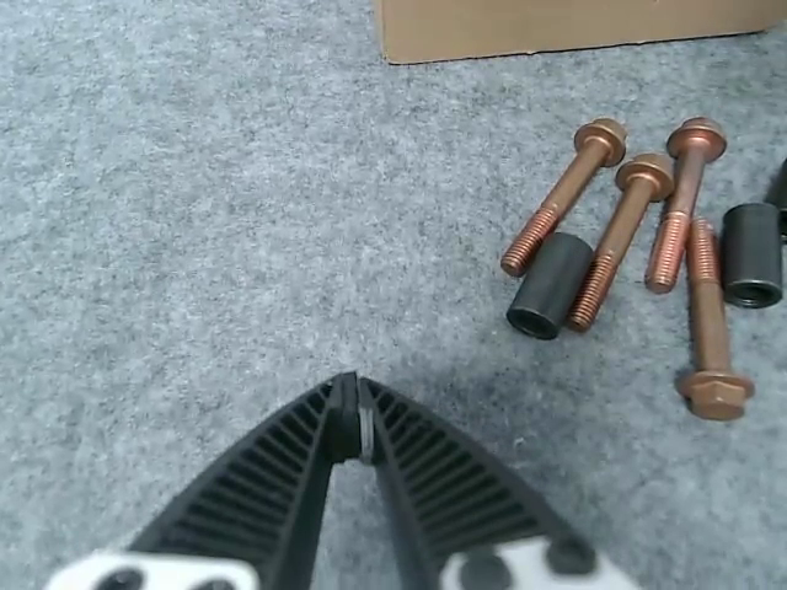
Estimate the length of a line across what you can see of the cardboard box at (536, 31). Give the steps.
True size: about 16.8 cm
Edge pixels: (380, 31), (743, 31)
Apparent size = 743 - 380 = 363 px
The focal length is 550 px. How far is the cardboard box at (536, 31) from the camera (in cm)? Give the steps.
Distance = focal length * true size / apparent size = 550 * 16.8 / 363 = 25.5 cm
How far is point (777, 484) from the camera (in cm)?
16.7
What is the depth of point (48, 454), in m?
0.173
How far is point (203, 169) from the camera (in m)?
0.225
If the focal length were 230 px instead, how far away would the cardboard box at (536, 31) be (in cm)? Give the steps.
Distance = focal length * true size / apparent size = 230 * 16.8 / 363 = 10.6 cm
